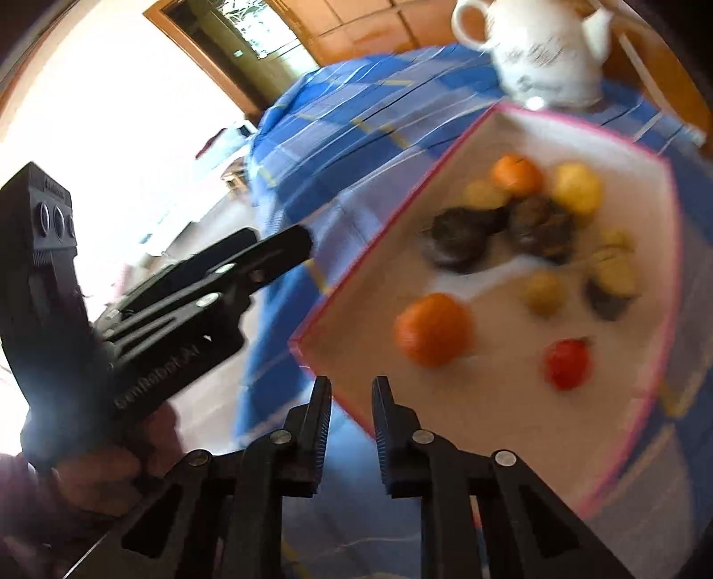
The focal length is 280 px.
How far would I have to move to get from point column 488, row 374 to point column 135, row 273 in a straight line, in m?
=> 2.929
Checking: how far is point column 459, row 246 from my camera right now, in m?
=> 0.152
Estimate the true distance between point column 371, row 289 and point column 459, row 246. Measure in m.
=> 0.069
Hey, which is nearer the camera, point column 386, row 513 or point column 135, row 273?
=> point column 386, row 513
